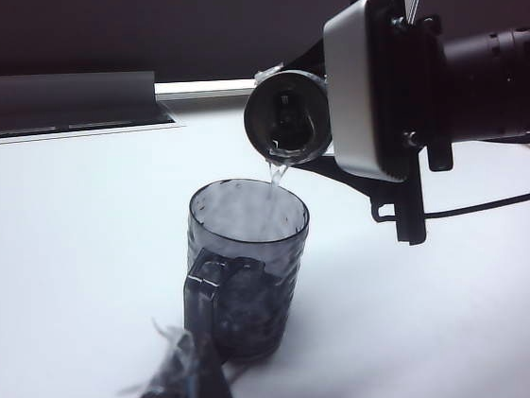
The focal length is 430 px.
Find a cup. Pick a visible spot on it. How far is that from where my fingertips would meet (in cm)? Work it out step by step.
Where the fingertips would meet: at (193, 352), depth ≈ 9.5 cm
Cup: at (247, 224), depth ≈ 31.5 cm
Forward = object depth - fingertip depth = 31.5 - 9.5 = 22.0 cm
Right of the fingertips ≈ 1.8 cm
Down from the fingertips ≈ -0.6 cm
Distance = √(forward² + right² + down²) = √(22.0² + 1.8² + (-0.6)²) = 22.1 cm
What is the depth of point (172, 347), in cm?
28.6
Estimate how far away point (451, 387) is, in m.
0.278
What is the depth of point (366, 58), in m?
0.165
